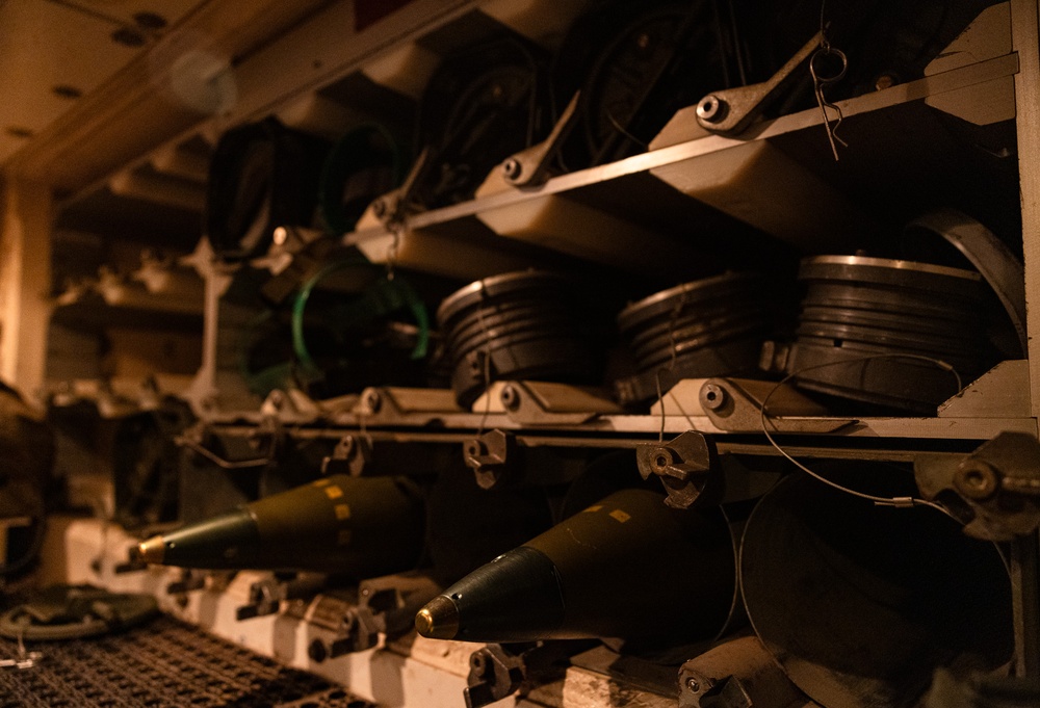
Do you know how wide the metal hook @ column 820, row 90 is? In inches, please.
Probably around 1.1 inches.
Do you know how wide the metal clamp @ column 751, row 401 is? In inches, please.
Probably around 1.6 inches.
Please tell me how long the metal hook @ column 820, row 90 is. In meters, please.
Around 0.095 meters, longest side.
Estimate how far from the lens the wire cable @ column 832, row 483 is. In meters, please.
It's about 0.707 meters away.
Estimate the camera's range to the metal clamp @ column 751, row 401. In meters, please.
Roughly 0.813 meters from the viewpoint.
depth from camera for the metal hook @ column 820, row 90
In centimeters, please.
Approximately 76.7 centimeters.
